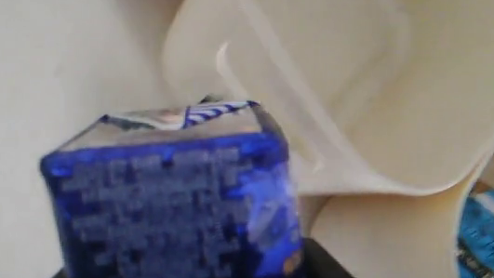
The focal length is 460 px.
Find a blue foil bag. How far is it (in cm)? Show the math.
Pixel: (174, 200)
Edges: (65, 269), (301, 240)
Apparent size = √((301 - 65)² + (269 - 240)²) = 238 px
True size ≈ 4.2 cm
Depth = focal length × true size / apparent size = 460 × 4.2 / 238 = 8.1 cm
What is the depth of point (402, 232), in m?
0.246
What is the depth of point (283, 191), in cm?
7.9
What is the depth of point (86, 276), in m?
0.079
